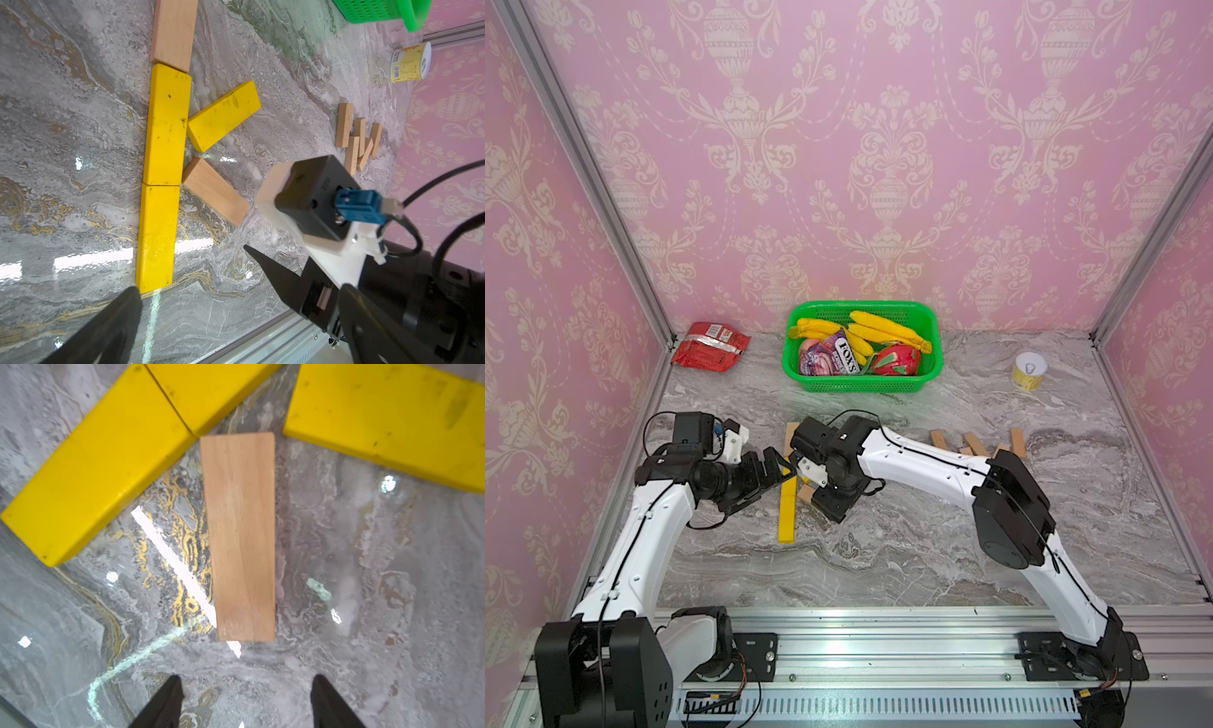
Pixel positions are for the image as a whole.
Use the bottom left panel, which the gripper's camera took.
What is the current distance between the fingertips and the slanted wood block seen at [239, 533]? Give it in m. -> 0.061m
